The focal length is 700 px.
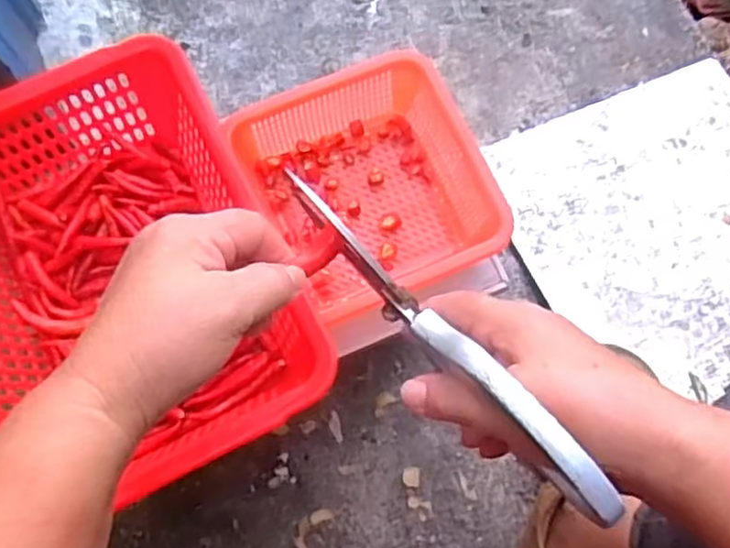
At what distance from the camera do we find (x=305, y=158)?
56.1 centimetres

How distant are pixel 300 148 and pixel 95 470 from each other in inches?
13.80

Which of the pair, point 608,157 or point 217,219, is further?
point 608,157

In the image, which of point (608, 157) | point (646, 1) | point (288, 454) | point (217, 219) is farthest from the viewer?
point (646, 1)

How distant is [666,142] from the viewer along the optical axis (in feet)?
2.744

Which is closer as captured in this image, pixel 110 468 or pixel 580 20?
pixel 110 468

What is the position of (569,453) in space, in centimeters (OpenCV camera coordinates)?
(7.6, 6.6, 26.4)

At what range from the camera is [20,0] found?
0.717 m

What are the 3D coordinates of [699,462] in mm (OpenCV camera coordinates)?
(119, 67, 255)

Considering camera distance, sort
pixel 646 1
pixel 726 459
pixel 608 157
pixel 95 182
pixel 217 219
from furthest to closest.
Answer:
pixel 646 1 → pixel 608 157 → pixel 95 182 → pixel 217 219 → pixel 726 459

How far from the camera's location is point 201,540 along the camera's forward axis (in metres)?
0.701

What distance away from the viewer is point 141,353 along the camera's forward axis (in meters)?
0.269

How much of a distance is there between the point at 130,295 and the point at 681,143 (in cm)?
74.7

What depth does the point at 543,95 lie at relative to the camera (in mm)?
865

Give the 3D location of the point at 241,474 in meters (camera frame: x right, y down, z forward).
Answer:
(-0.125, 0.202, 0.713)

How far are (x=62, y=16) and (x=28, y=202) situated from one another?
35.6cm

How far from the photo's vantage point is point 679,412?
265mm

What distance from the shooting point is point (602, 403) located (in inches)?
10.55

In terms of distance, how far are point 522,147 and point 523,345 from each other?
57.6 cm

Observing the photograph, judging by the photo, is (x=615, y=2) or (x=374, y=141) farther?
(x=615, y=2)

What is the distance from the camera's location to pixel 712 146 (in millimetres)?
841

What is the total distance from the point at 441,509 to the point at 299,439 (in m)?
0.159
